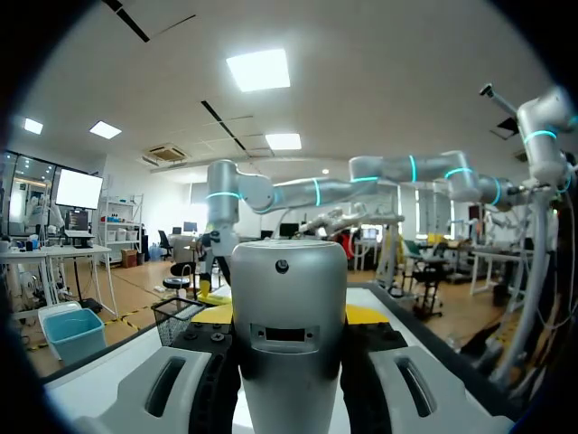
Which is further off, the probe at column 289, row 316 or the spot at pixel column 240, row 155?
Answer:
The spot at pixel column 240, row 155 is more distant.
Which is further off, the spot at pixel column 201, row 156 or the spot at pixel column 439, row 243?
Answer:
The spot at pixel column 201, row 156 is more distant.
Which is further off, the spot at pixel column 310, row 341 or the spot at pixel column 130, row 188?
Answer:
The spot at pixel column 130, row 188 is more distant.
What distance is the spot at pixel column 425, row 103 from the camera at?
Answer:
That's 1.65 m.
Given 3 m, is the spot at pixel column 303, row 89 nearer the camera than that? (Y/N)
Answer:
Y
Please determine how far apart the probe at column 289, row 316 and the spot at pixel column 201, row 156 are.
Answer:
Around 4.70 m, point to point.
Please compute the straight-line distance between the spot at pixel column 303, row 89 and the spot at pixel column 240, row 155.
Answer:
About 2.53 m apart.
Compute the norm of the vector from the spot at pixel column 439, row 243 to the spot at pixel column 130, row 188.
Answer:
Looks like 6.70 m.
